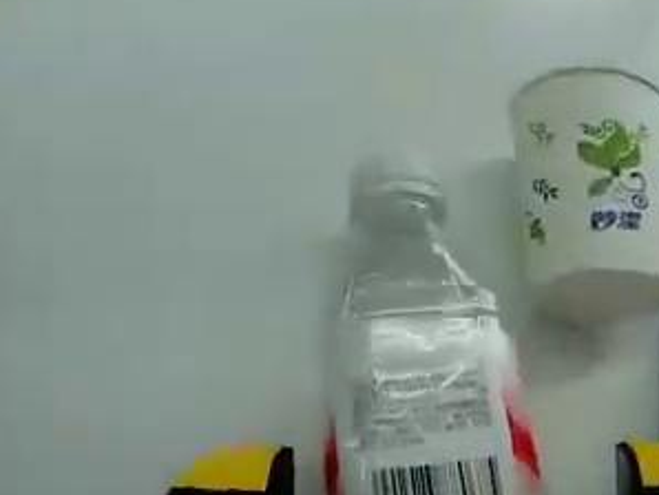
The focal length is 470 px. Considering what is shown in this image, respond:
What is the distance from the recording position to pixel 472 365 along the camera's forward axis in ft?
0.327

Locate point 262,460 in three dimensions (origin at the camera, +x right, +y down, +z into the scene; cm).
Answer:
(-1.8, 4.9, 10.0)

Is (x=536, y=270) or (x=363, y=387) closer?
(x=363, y=387)

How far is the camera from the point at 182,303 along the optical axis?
0.555 feet

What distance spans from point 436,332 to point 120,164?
168 mm

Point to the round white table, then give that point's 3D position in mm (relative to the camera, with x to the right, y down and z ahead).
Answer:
[133, 118], at (-103, -63, 217)

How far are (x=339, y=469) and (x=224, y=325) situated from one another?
0.081 m

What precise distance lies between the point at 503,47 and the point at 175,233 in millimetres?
204

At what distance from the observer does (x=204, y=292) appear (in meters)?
0.171

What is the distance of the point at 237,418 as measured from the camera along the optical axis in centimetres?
14.8

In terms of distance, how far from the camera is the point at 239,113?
21.5 centimetres

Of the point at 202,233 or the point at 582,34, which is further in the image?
the point at 582,34

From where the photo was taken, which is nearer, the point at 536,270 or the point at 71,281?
the point at 536,270

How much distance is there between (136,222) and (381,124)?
118 millimetres

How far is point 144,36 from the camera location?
251 millimetres

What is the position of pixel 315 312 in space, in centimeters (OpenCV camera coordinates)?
(-0.6, 2.3, 16.6)

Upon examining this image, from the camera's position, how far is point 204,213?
0.188m

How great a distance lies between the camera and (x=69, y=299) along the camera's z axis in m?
0.171
